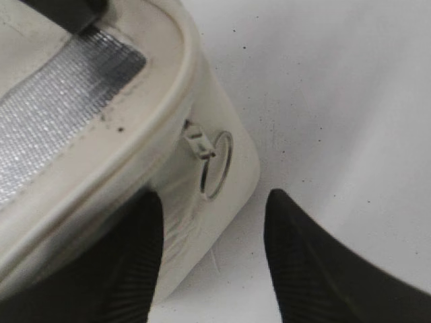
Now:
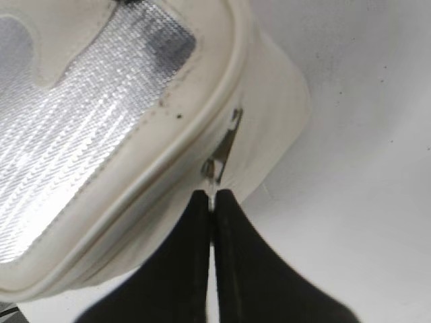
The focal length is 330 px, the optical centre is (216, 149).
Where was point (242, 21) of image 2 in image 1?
[191, 41]
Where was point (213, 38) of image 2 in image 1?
[162, 57]
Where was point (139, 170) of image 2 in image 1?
[67, 188]
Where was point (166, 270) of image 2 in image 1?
on the gripper
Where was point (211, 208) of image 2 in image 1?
on the gripper
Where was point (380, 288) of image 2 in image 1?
out of view
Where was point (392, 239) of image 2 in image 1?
hidden
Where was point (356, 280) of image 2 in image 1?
out of view
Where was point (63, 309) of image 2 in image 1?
out of view
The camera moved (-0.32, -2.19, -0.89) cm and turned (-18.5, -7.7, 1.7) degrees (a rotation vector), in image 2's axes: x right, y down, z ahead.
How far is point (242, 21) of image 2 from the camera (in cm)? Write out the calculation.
Match in image 1: (191, 41)
Lens distortion: small
With the camera's turn undone = (191, 41) rotated by (18.5, 7.7, -1.7) degrees = (230, -96)
Shift in y = -96 − 21 = -117 px
Pixels from centre = -96 − 149 = -245 px
Depth = (focal length × move down − pixels from centre × move ahead) ÷ shift = (330 × (-2.19) − (-245) × (-0.89)) ÷ (-117) = (-722.7 − 218.05) ÷ (-117) = -940.75 ÷ (-117) = 8.0 cm
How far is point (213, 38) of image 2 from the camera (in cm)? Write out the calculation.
Match in image 1: (162, 57)
Lens distortion: small
With the camera's turn undone = (162, 57) rotated by (18.5, 7.7, -1.7) degrees = (197, -70)
Shift in y = -70 − 38 = -108 px
Pixels from centre = -70 − 149 = -219 px
Depth = (focal length × move down − pixels from centre × move ahead) ÷ shift = (330 × (-2.19) − (-219) × (-0.89)) ÷ (-108) = (-722.7 − 194.91) ÷ (-108) = -917.61 ÷ (-108) = 8.5 cm
